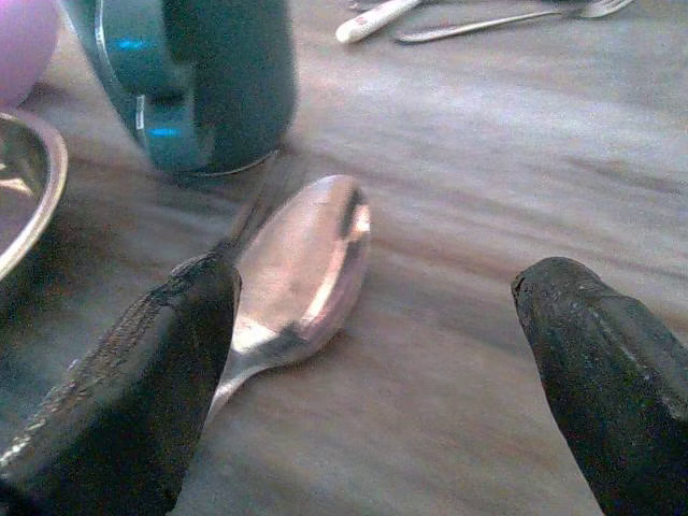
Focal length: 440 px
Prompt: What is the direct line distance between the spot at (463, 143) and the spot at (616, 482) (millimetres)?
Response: 156 millimetres

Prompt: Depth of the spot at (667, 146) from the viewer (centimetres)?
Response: 18.8 centimetres

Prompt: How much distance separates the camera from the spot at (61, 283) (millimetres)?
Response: 149 millimetres

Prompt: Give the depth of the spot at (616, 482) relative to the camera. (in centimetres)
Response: 6.6 centimetres

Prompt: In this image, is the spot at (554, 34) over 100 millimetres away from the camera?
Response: yes

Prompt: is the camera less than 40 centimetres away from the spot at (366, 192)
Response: yes

